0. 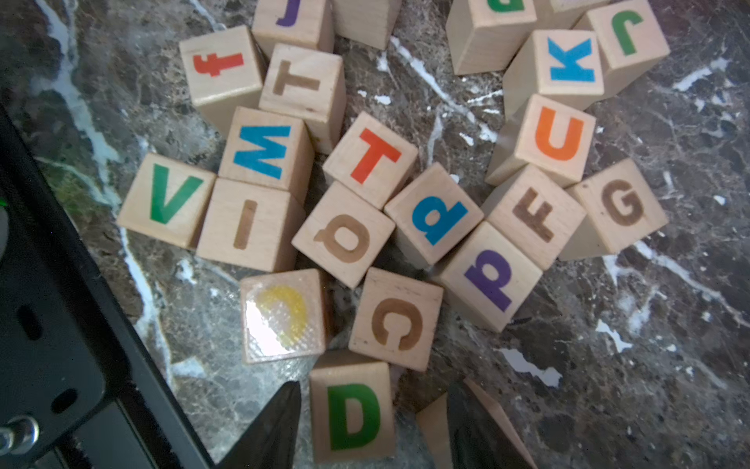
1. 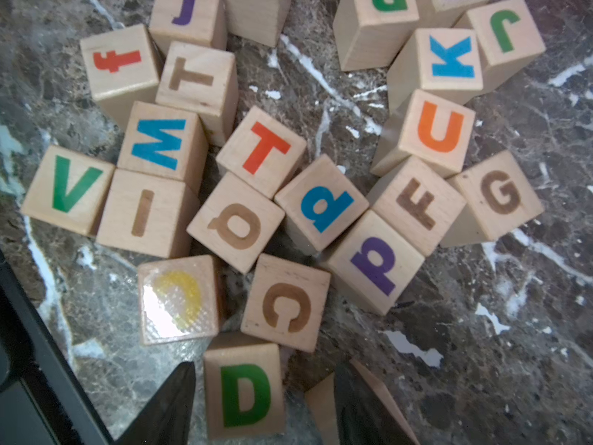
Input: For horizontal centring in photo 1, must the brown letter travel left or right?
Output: left
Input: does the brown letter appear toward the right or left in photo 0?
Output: right
